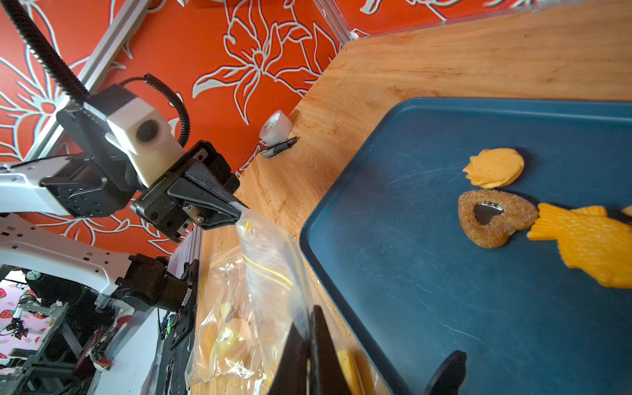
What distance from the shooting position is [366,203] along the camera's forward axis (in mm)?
298

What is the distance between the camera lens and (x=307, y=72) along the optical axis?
71.5cm

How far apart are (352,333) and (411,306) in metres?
0.063

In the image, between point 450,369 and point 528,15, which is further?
point 528,15

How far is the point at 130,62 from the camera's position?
55.6cm

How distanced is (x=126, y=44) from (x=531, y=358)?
2.744 ft

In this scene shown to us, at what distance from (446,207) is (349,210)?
12.2cm

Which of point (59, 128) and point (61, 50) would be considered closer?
point (61, 50)

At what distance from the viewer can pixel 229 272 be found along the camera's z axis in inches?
18.09

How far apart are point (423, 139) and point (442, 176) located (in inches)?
2.56

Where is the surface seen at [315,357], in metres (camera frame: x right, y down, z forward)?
(0.002, 0.047, 0.067)

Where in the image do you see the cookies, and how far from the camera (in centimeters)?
(496,215), 18.3 centimeters

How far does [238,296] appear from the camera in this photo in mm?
398

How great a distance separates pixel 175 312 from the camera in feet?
1.670

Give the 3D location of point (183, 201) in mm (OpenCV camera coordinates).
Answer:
(-126, 8, 223)

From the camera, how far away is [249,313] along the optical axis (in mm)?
356

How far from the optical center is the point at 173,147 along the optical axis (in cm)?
23.2

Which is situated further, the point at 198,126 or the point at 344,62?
the point at 198,126
